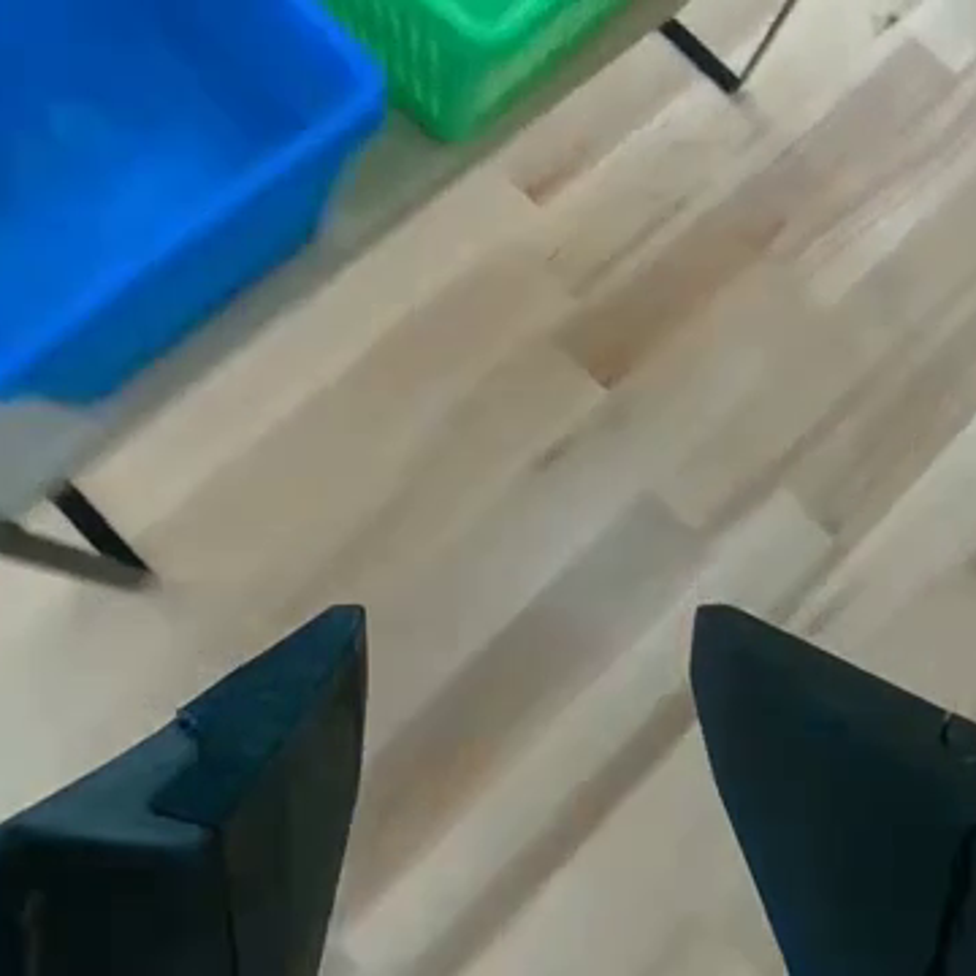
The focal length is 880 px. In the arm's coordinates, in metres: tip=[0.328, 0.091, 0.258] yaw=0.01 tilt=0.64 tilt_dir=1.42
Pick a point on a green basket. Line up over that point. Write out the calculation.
Green basket: pixel (467, 52)
Spot straight below the gripper: (413, 721)
Gap right in the image ~ -0.003 m
Gap up in the image ~ 0.149 m
Image right, in the arm's axes = (cos(yaw), sin(yaw)) = (cos(0.01), sin(0.01)) = (1.000, 0.010)
Image up, in the arm's axes = (-sin(yaw), cos(yaw)) = (-0.010, 1.000)
Move = gap right * image right + gap up * image up = -0.003 * (1.000, 0.010) + 0.149 * (-0.010, 1.000) = (-0.004, 0.149) m
New position = tip + move = (0.328, 0.091) + (-0.004, 0.149) = (0.324, 0.240) m
Length of the move = sqrt((-0.004)**2 + 0.149**2) = 0.149 m
Lined up before the move (within 0.02 m)? 0.149 >= 0.02, so no
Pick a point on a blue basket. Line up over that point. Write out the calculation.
Blue basket: pixel (58, 161)
Spot straight below the gripper: (413, 721)
Gap right in the image ~ -0.111 m
Gap up in the image ~ 0.144 m
Image right, in the arm's axes = (cos(yaw), sin(yaw)) = (cos(0.01), sin(0.01)) = (1.000, 0.010)
Image up, in the arm's axes = (-sin(yaw), cos(yaw)) = (-0.010, 1.000)
Move = gap right * image right + gap up * image up = -0.111 * (1.000, 0.010) + 0.144 * (-0.010, 1.000) = (-0.112, 0.143) m
New position = tip + move = (0.328, 0.091) + (-0.112, 0.143) = (0.216, 0.234) m
Length of the move = sqrt((-0.112)**2 + 0.143**2) = 0.182 m
Lined up before the move (within 0.02 m)? 0.182 >= 0.02, so no
